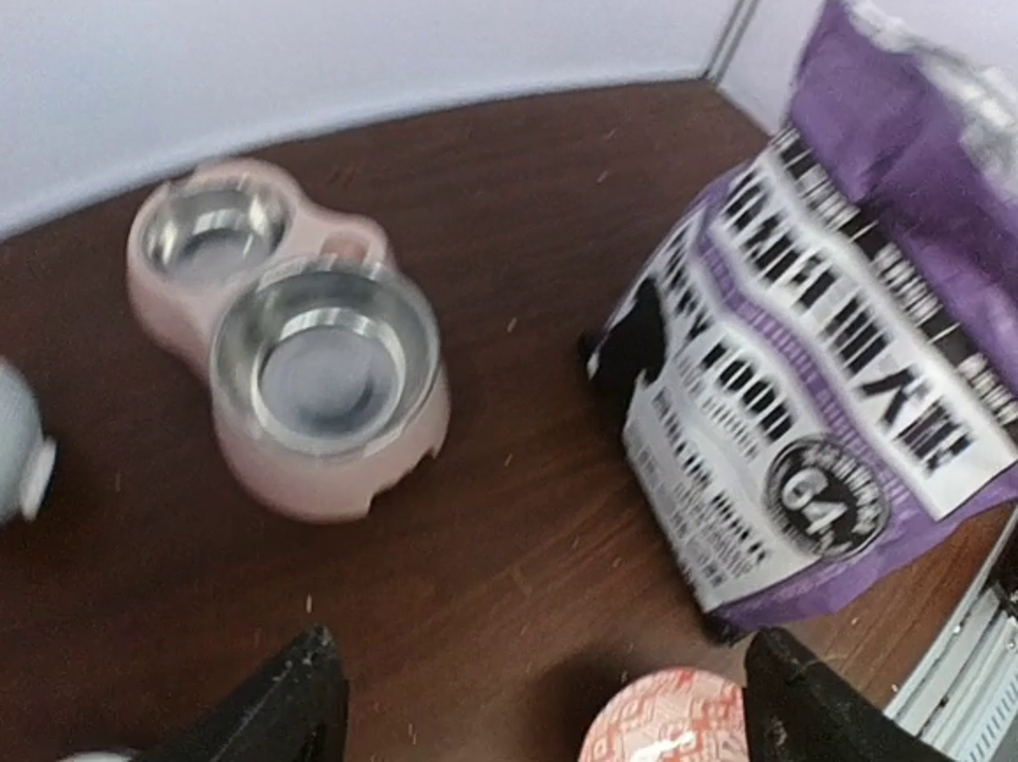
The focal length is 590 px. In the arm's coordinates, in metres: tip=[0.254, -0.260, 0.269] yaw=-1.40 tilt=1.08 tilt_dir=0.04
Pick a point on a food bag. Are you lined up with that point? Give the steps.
Food bag: at (839, 365)
Going straight down, the gripper lands at: (438, 710)
Gap right in the picture ≈ 0.136 m
Gap up in the picture ≈ 0.120 m
Picture right, in the arm's axes = (cos(yaw), sin(yaw)) = (cos(-1.40), sin(-1.40)) = (0.170, -0.985)
Picture up, in the arm's axes = (-sin(yaw), cos(yaw)) = (0.985, 0.170)
Move = gap right * picture right + gap up * picture up = 0.136 * (0.170, -0.985) + 0.120 * (0.985, 0.170) = (0.141, -0.114) m
Target = tip + move = (0.254, -0.260) + (0.141, -0.114) = (0.395, -0.374) m
Distance to move = sqrt(0.141^2 + (-0.114)^2) = 0.181 m
Lined up (within 0.02 m)? 0.181 >= 0.02, so no
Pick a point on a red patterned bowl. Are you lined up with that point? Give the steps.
Red patterned bowl: at (678, 713)
Going straight down, the gripper lands at: (438, 710)
Gap right in the picture ≈ 0.128 m
Gap up in the picture ≈ -0.003 m
Picture right, in the arm's axes = (cos(yaw), sin(yaw)) = (cos(-1.40), sin(-1.40)) = (0.170, -0.985)
Picture up, in the arm's axes = (-sin(yaw), cos(yaw)) = (0.985, 0.170)
Move = gap right * picture right + gap up * picture up = 0.128 * (0.170, -0.985) + (-0.003) * (0.985, 0.170) = (0.019, -0.127) m
Target = tip + move = (0.254, -0.260) + (0.019, -0.127) = (0.273, -0.387) m
Distance to move = sqrt(0.019^2 + (-0.127)^2) = 0.128 m
Lined up (within 0.02 m)? 0.128 >= 0.02, so no
